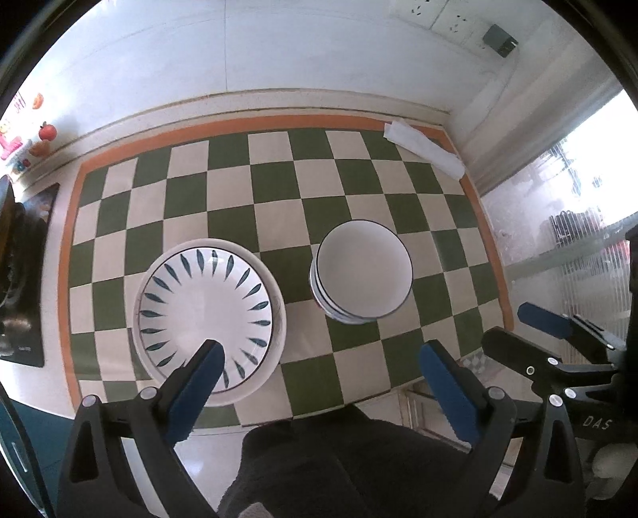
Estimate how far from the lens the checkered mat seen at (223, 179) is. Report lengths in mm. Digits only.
360
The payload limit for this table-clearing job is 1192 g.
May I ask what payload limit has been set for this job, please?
The payload limit for this job is 1192 g.
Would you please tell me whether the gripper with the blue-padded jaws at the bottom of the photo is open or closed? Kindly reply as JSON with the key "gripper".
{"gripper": "open"}
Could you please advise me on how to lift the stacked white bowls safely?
Grip the stack gently but securely and keep it level so that the bowls don't slip or chip.
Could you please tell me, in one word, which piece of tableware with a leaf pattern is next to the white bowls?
Plate
